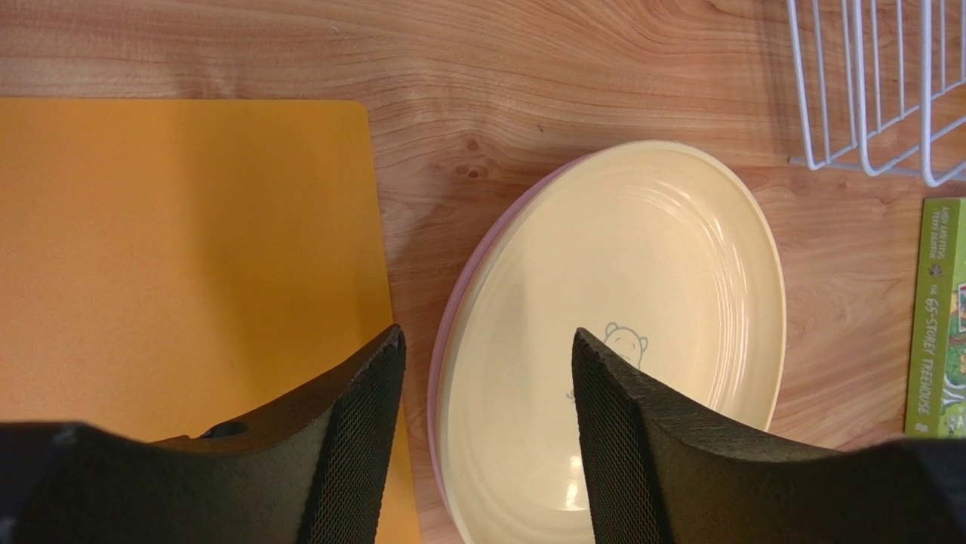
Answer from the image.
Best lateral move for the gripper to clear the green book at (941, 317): left.
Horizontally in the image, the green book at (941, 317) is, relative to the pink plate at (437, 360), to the right.
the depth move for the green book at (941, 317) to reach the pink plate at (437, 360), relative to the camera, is closer
